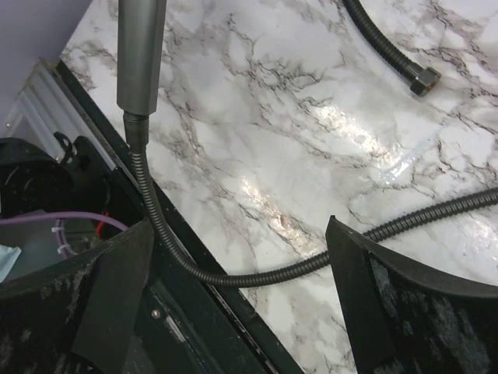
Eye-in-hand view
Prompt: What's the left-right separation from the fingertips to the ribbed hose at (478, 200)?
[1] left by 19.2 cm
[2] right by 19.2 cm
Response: 2

